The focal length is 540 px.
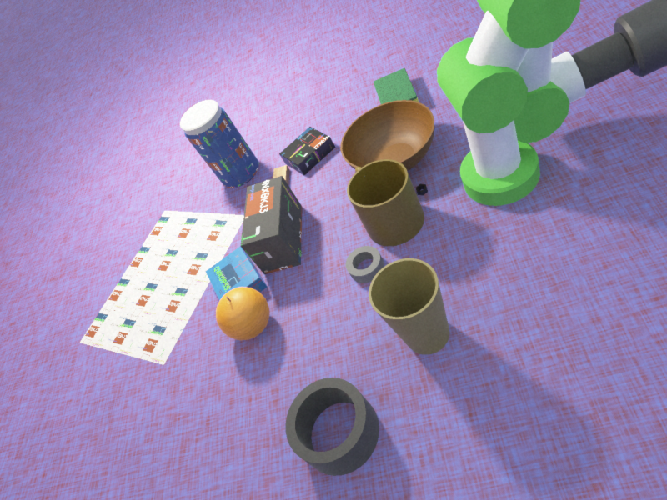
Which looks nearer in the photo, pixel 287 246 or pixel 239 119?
pixel 287 246

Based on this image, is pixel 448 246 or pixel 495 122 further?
pixel 448 246

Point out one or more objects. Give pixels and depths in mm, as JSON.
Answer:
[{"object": "jar", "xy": [219, 143], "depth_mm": 958}, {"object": "mug", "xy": [391, 214], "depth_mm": 754}, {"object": "box", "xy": [234, 273], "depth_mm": 860}]

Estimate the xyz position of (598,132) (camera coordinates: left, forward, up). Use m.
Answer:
(-0.383, 0.786, 0.171)

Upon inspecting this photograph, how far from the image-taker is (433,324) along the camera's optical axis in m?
0.62

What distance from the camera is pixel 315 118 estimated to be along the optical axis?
3.535 ft

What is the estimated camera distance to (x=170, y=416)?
77.6 centimetres

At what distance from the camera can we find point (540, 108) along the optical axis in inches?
27.85

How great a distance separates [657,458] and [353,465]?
0.31 meters

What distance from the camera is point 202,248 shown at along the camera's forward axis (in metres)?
0.97

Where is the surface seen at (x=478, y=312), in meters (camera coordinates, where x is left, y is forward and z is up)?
(-0.184, 0.688, -0.079)

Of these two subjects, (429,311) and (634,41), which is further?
(634,41)

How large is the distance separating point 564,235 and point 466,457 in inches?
12.30

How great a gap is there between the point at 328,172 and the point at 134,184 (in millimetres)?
485

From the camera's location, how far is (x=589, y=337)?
2.022 feet

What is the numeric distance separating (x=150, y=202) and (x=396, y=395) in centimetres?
70.4

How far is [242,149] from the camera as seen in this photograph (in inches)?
39.23

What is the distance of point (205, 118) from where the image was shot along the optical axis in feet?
3.06
